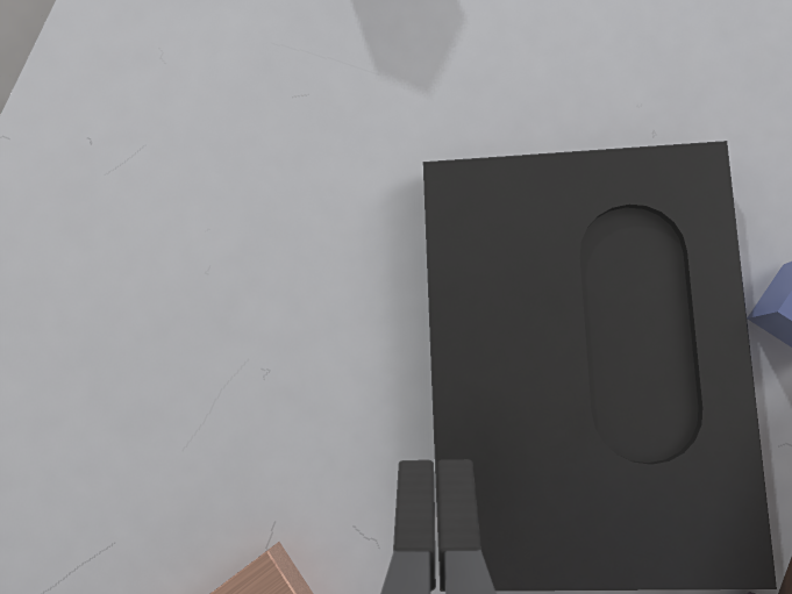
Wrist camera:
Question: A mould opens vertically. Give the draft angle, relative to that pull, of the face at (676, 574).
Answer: around 90°

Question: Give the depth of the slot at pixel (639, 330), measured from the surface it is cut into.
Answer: around 0.004 meters

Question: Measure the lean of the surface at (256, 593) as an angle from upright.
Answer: around 90°

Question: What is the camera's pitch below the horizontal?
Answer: around 79°

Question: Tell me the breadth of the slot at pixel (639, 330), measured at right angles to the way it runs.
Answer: around 0.036 meters

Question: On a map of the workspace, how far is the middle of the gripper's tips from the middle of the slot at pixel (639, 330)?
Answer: around 0.077 meters

